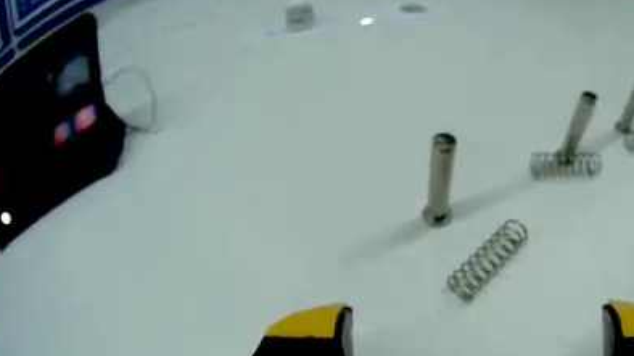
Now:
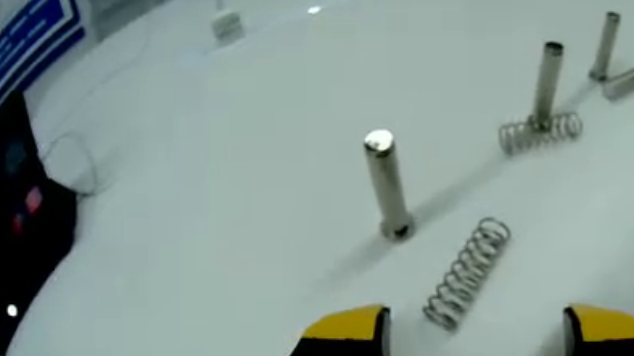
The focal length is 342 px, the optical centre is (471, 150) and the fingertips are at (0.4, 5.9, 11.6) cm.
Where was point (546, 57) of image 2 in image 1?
[580, 103]
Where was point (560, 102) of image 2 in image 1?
[586, 143]
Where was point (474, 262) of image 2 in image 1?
[494, 252]
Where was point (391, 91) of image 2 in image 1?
[444, 104]
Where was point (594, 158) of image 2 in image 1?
[609, 195]
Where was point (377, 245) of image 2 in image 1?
[415, 227]
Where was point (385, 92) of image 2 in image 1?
[438, 104]
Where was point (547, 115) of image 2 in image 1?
[573, 151]
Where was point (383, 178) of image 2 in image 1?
[439, 170]
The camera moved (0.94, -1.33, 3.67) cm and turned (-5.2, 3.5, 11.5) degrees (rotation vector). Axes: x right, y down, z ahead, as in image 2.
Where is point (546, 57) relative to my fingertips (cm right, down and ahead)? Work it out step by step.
In image 1: (580, 103)
Lens distortion: small
Without the rotation = (580, 103) rotated by (5.2, -3.5, -11.5) degrees = (545, 53)
Shift in y = 53 - 57 = -4 px, too small to triangulate
Estimated depth ≈ 18.3 cm
Right of the camera ≈ 4.2 cm
Down from the camera ≈ -5.2 cm
Offset = (right, down, depth) - fingertips = (4.2, -5.2, 18.3) - (0.4, 5.9, 11.6) = (3.8, -11.1, 6.7) cm
Between the fingers? no
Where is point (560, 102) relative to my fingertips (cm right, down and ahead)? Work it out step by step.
In image 1: (586, 143)
Lens distortion: small
Without the rotation = (586, 143) rotated by (5.2, -3.5, -11.5) degrees = (557, 92)
Shift in y = 92 - 102 = -10 px
Pixels from centre = 92 - 150 = -58 px
Depth = (focal length × move down - pixels from centre × move ahead) / shift = (342 × (-1.33) - (-58) × 3.67) / (-10) = (-454.86 - (-212.86)) / (-10) = -242 / (-10) = 24.2 cm
Right of the camera ≈ 6.5 cm
Down from the camera ≈ -3.5 cm
Offset = (right, down, depth) - fingertips = (6.5, -3.5, 24.2) - (0.4, 5.9, 11.6) = (6.1, -9.4, 12.6) cm
Between the fingers? no
